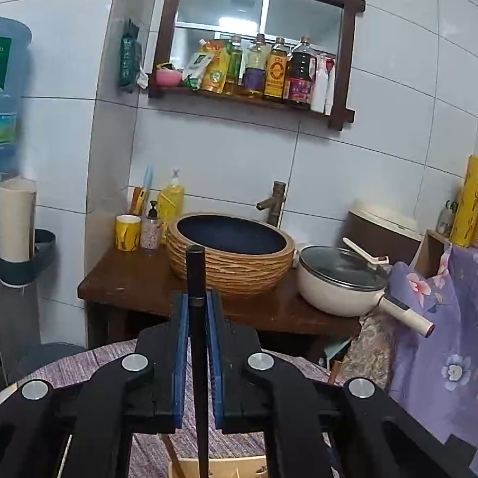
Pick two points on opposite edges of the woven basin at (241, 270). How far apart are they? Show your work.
Physical size ≈ 34.0 cm
Edge pixels: (167, 241), (288, 268)
Apparent size = sqrt((288 - 167)^2 + (268 - 241)^2) = 124 px
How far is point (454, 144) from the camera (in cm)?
105.4
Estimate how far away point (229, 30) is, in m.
1.025
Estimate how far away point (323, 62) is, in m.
0.964
